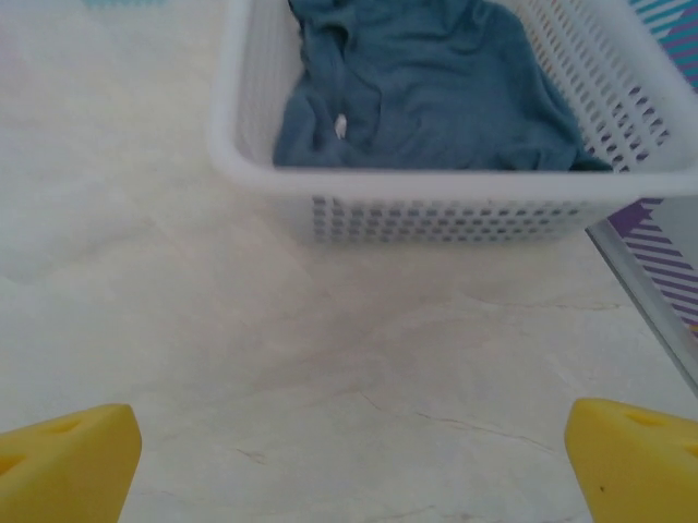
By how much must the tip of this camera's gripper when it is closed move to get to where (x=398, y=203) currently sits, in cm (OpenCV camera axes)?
(2.7, -6.6, 12.7)

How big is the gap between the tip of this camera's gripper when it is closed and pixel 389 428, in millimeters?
156

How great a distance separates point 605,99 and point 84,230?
37.1 centimetres

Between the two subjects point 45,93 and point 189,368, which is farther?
point 45,93

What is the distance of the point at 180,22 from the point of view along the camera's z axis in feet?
1.453

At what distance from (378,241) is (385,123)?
0.095 metres

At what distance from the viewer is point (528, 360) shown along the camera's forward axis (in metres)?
0.262

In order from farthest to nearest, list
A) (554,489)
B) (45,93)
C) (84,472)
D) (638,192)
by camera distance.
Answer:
(45,93), (554,489), (638,192), (84,472)

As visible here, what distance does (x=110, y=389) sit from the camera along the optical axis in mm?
239

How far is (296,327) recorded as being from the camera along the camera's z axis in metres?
0.266

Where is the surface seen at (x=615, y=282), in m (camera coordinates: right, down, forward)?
(0.189, 0.014, 0.296)

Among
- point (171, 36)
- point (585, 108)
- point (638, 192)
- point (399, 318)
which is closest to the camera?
point (638, 192)

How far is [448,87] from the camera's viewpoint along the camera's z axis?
36.0 cm

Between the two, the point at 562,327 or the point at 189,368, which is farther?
the point at 562,327

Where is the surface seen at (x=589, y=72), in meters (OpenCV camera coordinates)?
(0.178, -0.138, 0.307)

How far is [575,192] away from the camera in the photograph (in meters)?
0.198

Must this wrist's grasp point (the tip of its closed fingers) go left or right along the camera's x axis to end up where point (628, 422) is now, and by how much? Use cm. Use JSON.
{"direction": "right", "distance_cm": 5.0}

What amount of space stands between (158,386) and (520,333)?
8.70 inches

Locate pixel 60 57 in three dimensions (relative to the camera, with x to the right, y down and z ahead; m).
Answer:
(-0.268, -0.195, 0.401)

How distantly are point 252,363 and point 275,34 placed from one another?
24.2cm

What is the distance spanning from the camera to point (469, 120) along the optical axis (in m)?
0.336

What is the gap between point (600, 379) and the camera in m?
0.257

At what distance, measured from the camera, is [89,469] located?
78mm

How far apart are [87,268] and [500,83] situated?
34.5 centimetres

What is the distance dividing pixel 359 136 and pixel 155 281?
176 millimetres

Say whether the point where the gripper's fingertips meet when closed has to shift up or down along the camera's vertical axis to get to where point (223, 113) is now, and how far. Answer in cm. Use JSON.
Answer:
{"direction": "up", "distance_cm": 11.0}

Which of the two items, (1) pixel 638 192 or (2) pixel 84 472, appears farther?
(1) pixel 638 192
